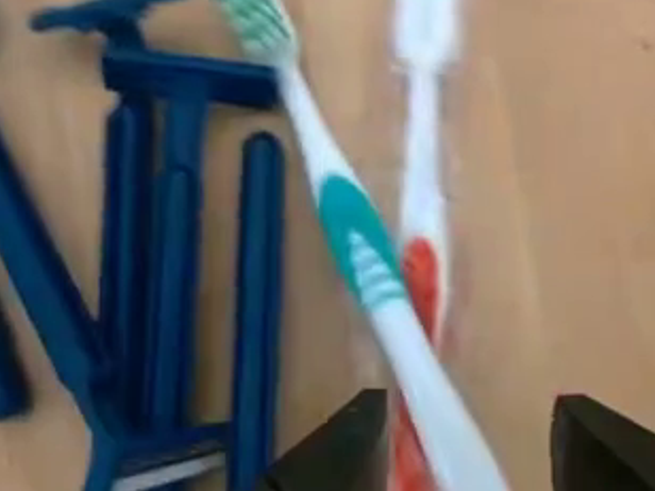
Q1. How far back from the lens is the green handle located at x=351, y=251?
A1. 0.15 m

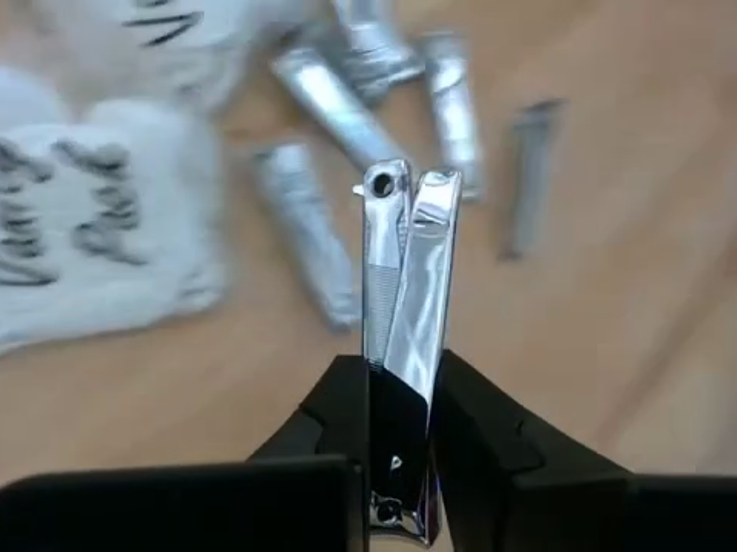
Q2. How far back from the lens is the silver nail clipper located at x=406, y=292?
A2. 0.09 m

